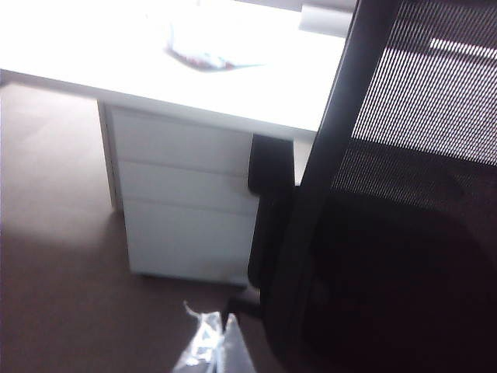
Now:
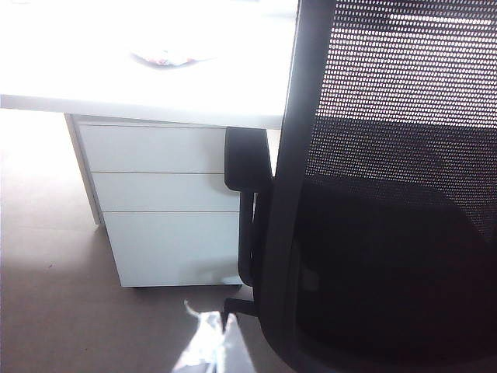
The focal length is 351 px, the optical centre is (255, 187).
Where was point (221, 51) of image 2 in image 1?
[259, 58]
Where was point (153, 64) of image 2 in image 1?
[191, 64]
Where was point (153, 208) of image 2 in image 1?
[171, 200]
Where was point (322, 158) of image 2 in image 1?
[349, 177]
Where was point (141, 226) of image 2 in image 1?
[158, 216]
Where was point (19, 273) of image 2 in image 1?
[34, 246]
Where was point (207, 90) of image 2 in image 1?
[243, 96]
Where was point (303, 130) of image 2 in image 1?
[334, 148]
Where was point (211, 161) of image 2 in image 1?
[234, 163]
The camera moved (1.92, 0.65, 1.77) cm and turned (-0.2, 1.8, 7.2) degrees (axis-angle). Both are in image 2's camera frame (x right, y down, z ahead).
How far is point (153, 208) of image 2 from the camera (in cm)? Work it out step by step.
Same point in image 1: (171, 200)
Lens distortion: small
Corrected for the turn = (171, 200) rotated by (0.2, -1.8, -7.2) degrees = (162, 210)
Disparity in x = 162 - 153 = 9 px, too small to triangulate
Depth by eye ≈ 96.6 cm
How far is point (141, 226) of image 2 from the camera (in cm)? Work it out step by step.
Same point in image 1: (158, 216)
Lens distortion: small
Corrected for the turn = (158, 216) rotated by (0.2, -1.8, -7.2) degrees = (150, 228)
Disparity in x = 150 - 141 = 9 px, too small to triangulate
Depth by eye ≈ 100.5 cm
